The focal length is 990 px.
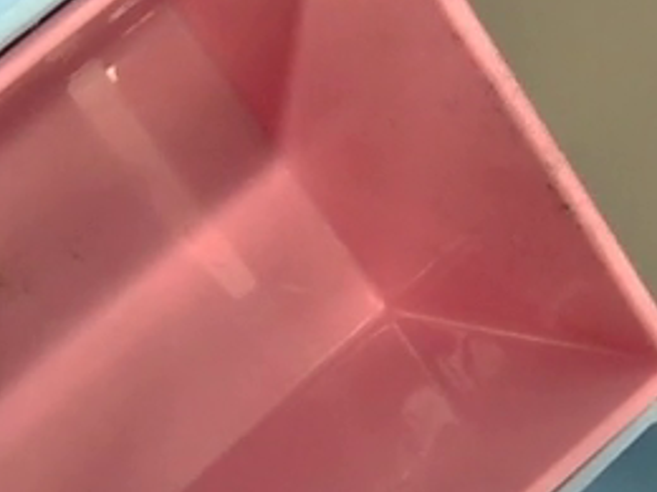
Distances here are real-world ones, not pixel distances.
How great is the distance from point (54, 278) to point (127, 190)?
0.062ft

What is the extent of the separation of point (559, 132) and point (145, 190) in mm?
82

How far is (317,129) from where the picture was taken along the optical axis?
15.9 centimetres

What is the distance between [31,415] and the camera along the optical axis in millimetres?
156

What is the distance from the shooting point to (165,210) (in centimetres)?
16.4

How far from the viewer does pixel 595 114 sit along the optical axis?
202 millimetres

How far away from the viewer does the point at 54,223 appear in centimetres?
15.7

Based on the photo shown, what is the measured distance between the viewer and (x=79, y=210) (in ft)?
0.520

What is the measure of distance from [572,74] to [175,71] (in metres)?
0.078

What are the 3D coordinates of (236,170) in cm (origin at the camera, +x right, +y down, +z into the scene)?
(-1.6, -1.3, 16.9)

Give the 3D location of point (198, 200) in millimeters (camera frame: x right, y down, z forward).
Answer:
(-22, -7, 167)

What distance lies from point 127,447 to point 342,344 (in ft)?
0.137

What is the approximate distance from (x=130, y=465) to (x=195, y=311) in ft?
0.093

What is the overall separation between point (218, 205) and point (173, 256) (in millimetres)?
12

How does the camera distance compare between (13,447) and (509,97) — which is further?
(13,447)

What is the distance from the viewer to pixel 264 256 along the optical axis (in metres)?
0.171

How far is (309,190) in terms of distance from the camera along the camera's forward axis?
0.173m

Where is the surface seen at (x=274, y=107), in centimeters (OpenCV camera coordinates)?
(-0.9, -2.2, 16.4)

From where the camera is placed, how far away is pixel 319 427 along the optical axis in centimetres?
15.8

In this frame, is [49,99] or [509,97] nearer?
[509,97]
